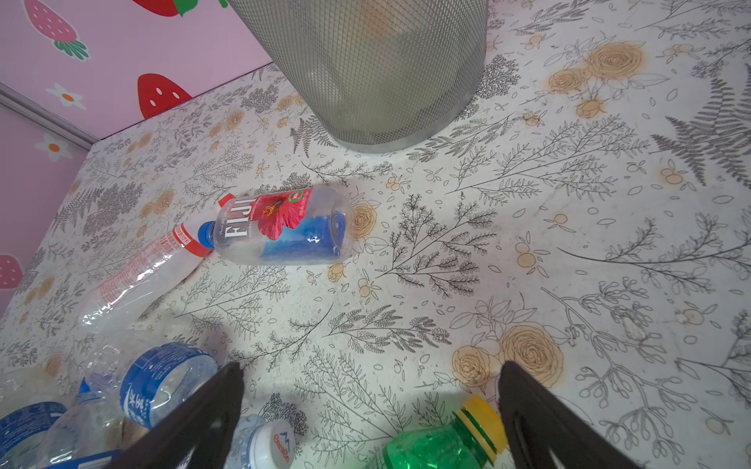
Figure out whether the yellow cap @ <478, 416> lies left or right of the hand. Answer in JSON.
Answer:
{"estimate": "right"}
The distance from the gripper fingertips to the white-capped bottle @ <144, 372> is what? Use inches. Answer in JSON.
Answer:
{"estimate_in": 9.8}
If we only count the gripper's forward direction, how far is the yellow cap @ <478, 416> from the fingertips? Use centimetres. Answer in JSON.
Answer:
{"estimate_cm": 3.6}
